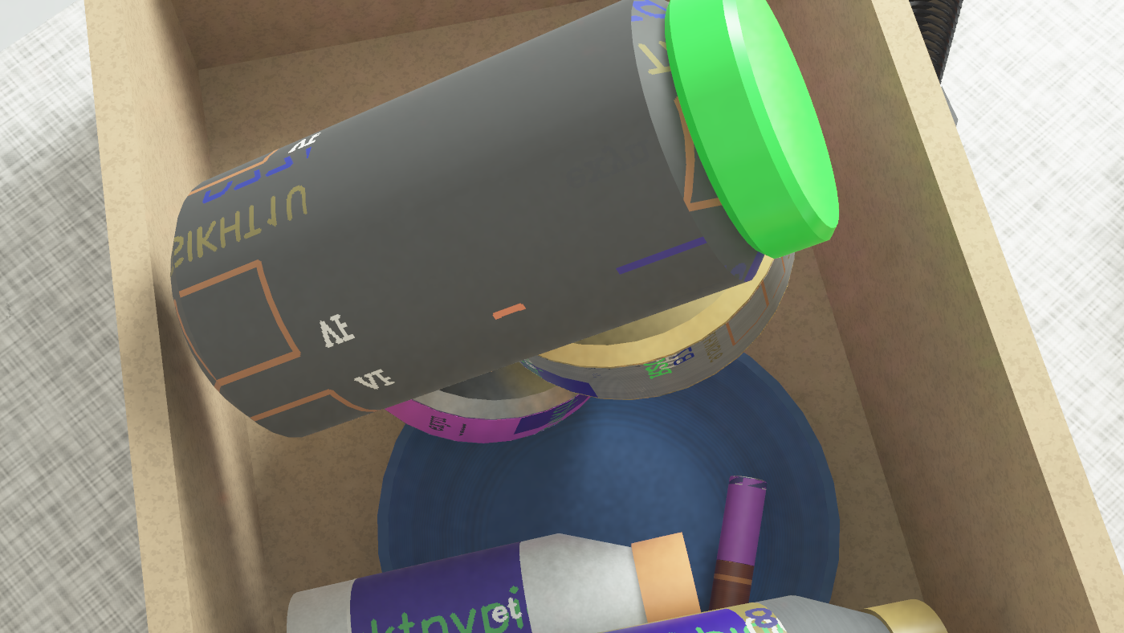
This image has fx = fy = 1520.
Pixel (704, 576) vs pixel (527, 268): is the first one nearer the camera? Answer yes or no.
no
I need the actual distance from pixel (343, 140) to the jar near (503, 212), not the on-screen one.
I'd say 1.8 inches.
Checking: how far is the jar near (503, 212) from my camera right now?
It's 11.7 inches away.
If you stretched a string from pixel (412, 135) straight to pixel (704, 576), how long would it be?
It's about 7.1 inches.
is pixel (850, 340) more distant from the lens than pixel (1048, 508)
Answer yes or no.
yes
Which of the two, pixel (343, 140) or pixel (693, 445), is further from the camera?
Farther: pixel (693, 445)
Compute the depth of pixel (412, 135) in camera coordinates.
Estimated at 12.1 inches.
